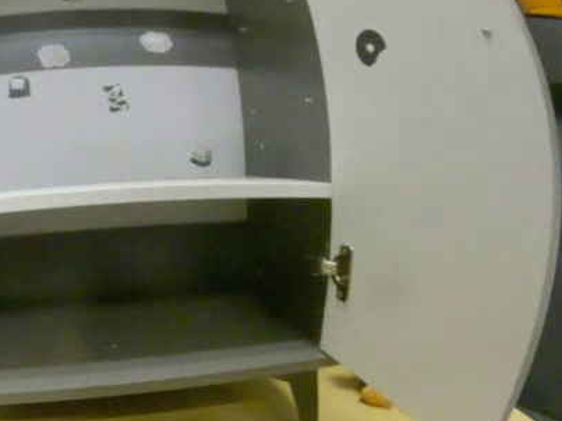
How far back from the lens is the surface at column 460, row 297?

approximately 0.313 meters

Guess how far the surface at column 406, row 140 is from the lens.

approximately 0.364 meters

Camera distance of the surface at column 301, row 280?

approximately 0.509 meters

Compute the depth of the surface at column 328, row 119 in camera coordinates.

approximately 0.467 meters

